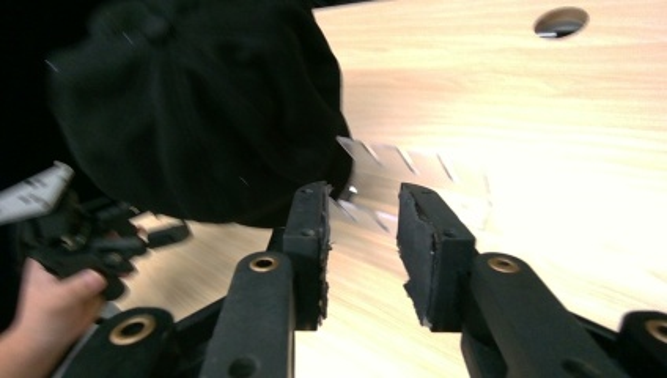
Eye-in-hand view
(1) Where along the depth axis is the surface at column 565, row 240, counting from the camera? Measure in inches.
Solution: Roughly 10.6 in.
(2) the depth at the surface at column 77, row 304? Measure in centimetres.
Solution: The depth is 32.7 cm.
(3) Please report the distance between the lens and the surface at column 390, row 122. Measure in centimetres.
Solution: Roughly 41.4 cm.
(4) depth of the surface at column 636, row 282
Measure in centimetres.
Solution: I'd say 23.8 cm.
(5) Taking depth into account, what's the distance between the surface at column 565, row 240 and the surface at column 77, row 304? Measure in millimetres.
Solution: Roughly 441 mm in a straight line.
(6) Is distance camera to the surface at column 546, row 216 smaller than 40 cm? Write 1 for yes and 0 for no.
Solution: 1
